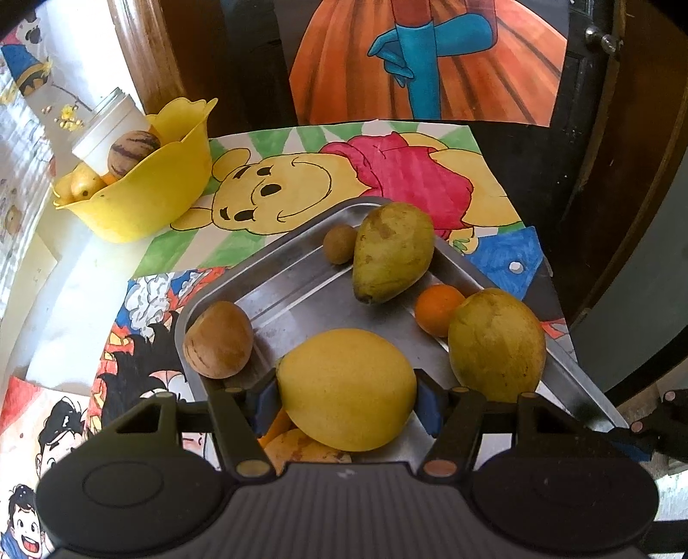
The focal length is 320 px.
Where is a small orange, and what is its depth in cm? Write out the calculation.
Position in the image: (435, 305)
Edges: (425, 331), (448, 285)
Apparent size = sqrt((448 - 425)^2 + (331 - 285)^2) = 51 px
True size: about 3.1 cm
Depth = focal length * true size / apparent size = 320 * 3.1 / 51 = 19.5 cm
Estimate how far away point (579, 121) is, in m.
0.527
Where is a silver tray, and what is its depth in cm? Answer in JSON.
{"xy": [292, 296], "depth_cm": 23.2}
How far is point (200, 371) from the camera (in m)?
0.177
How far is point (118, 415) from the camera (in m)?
0.184
